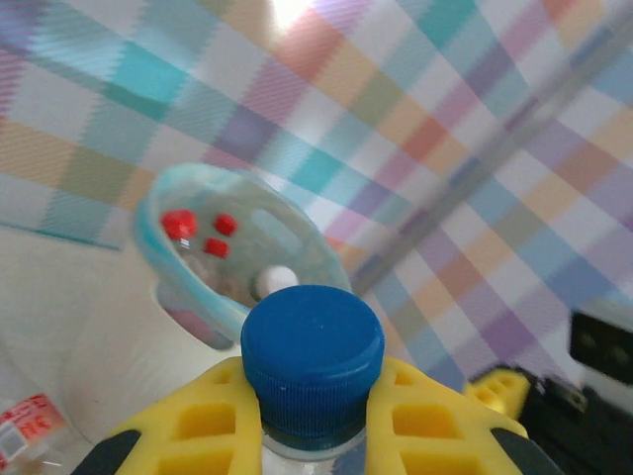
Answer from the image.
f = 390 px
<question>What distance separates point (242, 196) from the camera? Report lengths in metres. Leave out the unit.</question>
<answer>0.538</answer>
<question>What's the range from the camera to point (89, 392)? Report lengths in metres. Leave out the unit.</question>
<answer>0.429</answer>
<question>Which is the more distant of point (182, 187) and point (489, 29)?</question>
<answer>point (489, 29)</answer>
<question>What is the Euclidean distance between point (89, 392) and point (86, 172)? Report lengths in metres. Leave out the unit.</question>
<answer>0.340</answer>
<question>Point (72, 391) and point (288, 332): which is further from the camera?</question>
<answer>point (72, 391)</answer>
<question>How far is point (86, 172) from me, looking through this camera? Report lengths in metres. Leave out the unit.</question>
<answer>0.602</answer>
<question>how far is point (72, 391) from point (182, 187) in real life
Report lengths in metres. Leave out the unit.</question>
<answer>0.272</answer>
